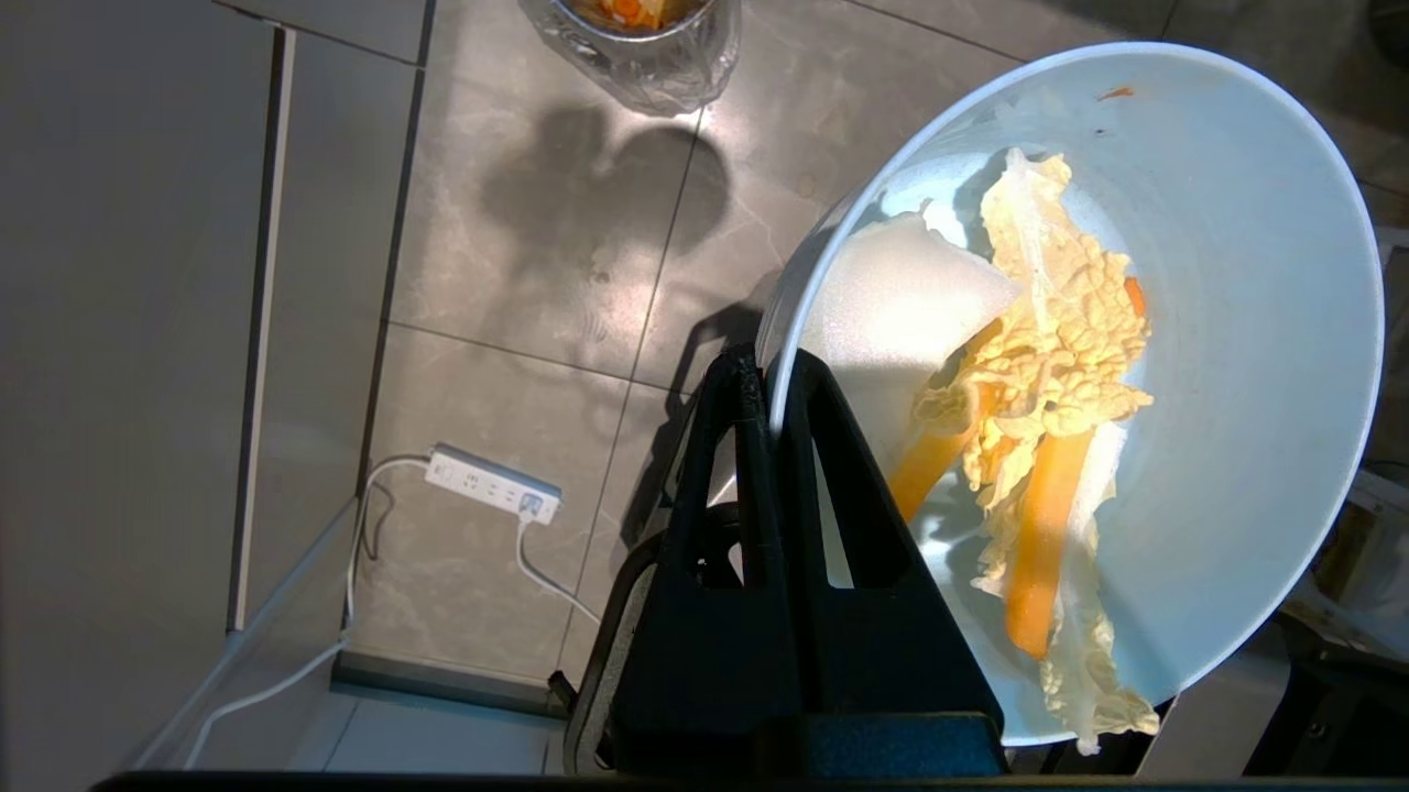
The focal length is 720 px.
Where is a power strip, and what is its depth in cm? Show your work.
Position in the image: (462, 474)
Edges: (430, 460), (557, 508)
Size in pixels = sqrt((557 - 430)^2 + (508 - 460)^2) = 136 px
True size ≈ 21.6 cm
Distance = focal length * true size / size in pixels = 720 * 21.6 / 136 = 114.4 cm
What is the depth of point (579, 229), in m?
1.058
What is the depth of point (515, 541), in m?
1.237
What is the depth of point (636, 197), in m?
1.048
